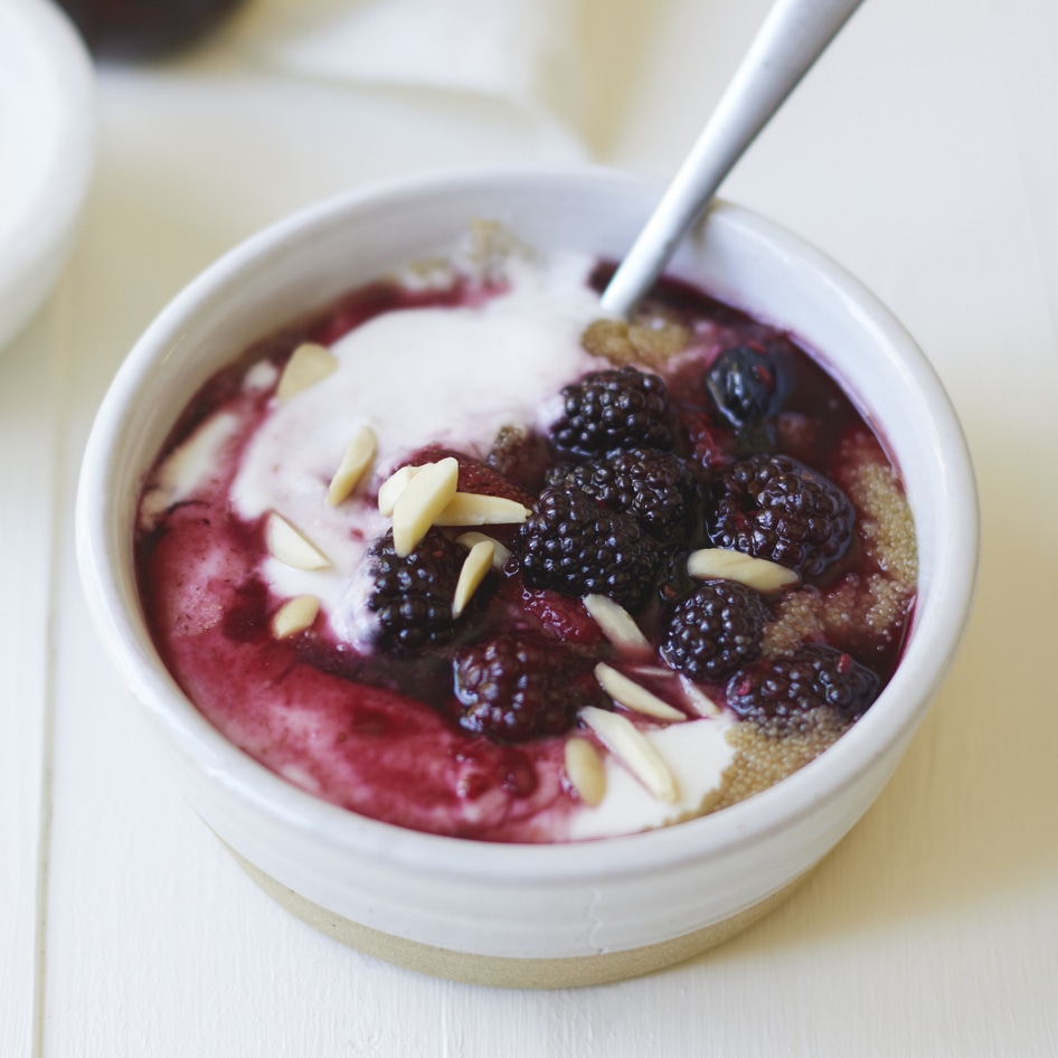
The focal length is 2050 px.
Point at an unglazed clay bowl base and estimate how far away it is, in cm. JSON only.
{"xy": [506, 964], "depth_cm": 29.9}
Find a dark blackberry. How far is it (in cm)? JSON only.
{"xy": [638, 488], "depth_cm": 31.5}
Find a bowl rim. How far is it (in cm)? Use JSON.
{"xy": [472, 851], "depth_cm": 27.4}
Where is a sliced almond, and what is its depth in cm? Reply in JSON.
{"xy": [738, 568], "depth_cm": 31.2}
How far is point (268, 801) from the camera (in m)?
0.280
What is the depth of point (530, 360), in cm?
34.4
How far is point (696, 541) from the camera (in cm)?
32.3
